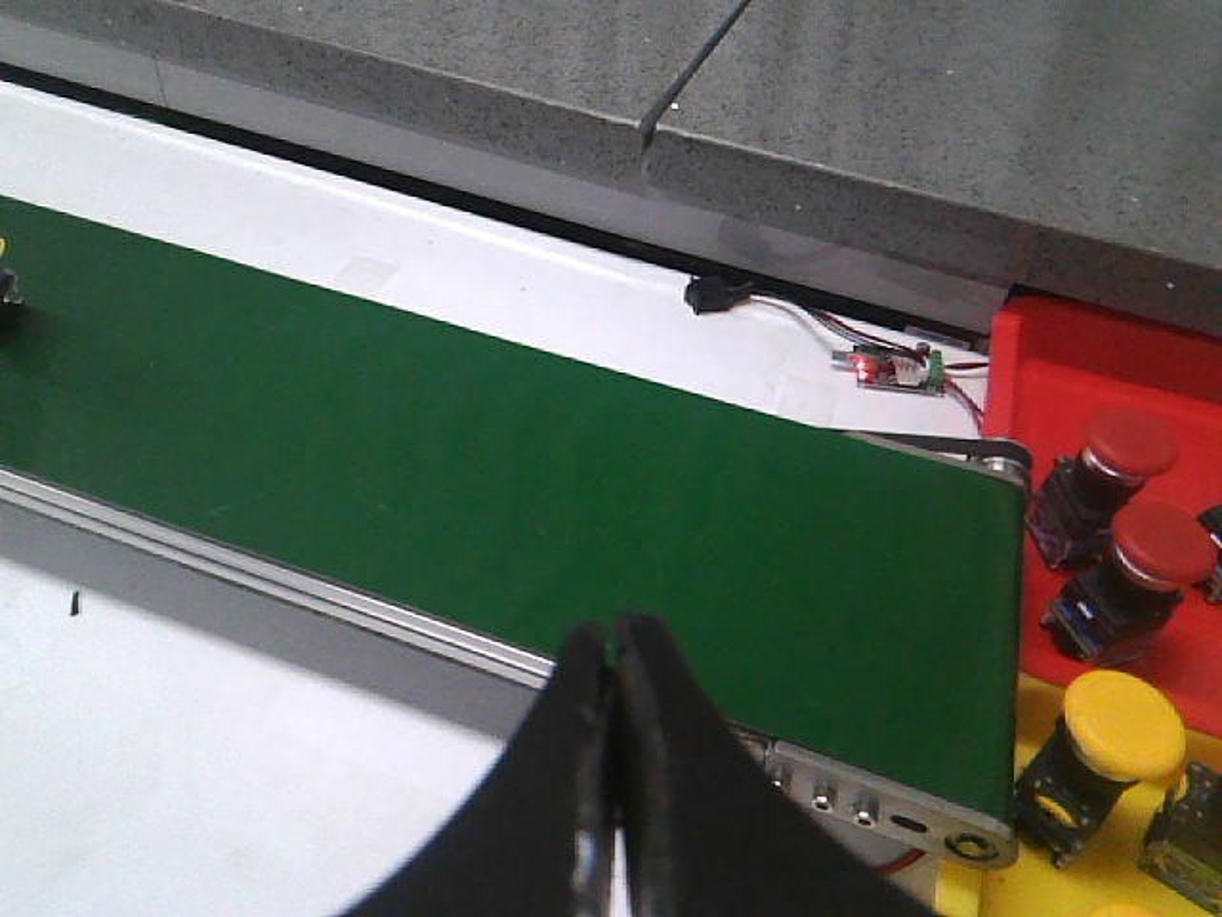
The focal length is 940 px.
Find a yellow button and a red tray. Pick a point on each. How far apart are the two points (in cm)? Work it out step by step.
Yellow button: pixel (1127, 726), depth ≈ 30.9 cm
Red tray: pixel (1066, 358), depth ≈ 53.7 cm
Offset across the image ≈ 16.6 cm
Depth offset = 53.7 − 30.9 = 22.8 cm
Total distance = √(offset across the image² + depth offset²) = √(16.6² + 22.8²) = 28.2 cm
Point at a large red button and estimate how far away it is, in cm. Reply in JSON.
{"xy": [1159, 539], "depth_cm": 36.4}
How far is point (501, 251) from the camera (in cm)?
60.3
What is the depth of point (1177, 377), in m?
0.521
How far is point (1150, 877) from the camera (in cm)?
35.1
